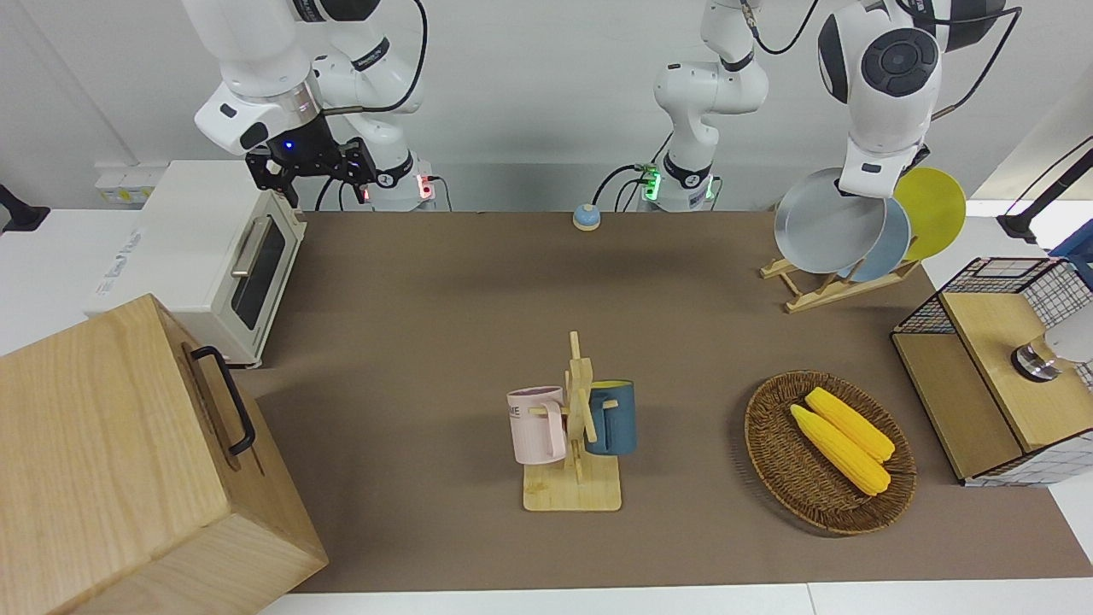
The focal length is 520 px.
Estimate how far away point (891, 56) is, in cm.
56.2
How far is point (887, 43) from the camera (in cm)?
56.3
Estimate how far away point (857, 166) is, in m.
0.69
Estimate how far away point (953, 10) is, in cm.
57.7
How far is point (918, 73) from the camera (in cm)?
55.2
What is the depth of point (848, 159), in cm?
70.2
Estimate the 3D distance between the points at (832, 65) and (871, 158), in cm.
13.4
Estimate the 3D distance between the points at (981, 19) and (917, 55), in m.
0.10
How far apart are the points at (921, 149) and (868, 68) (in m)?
0.28
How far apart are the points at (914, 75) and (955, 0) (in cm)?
11.0
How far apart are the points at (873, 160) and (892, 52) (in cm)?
15.6
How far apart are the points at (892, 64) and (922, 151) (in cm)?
27.4
